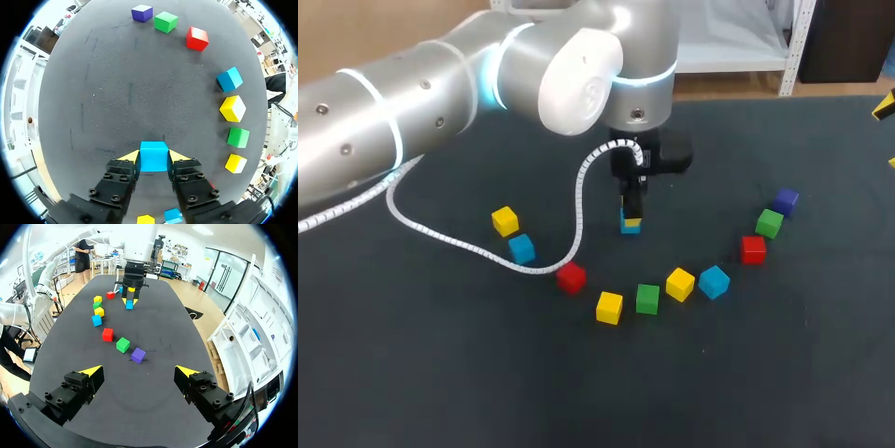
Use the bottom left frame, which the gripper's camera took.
> From this vantage point, how far off is the purple cube seen at (137, 355)? Measure in centimetres. Answer in JSON.
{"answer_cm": 26.3}
> the purple cube seen at (137, 355) how wide
Measure in centimetres. Answer in JSON.
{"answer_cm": 3.3}
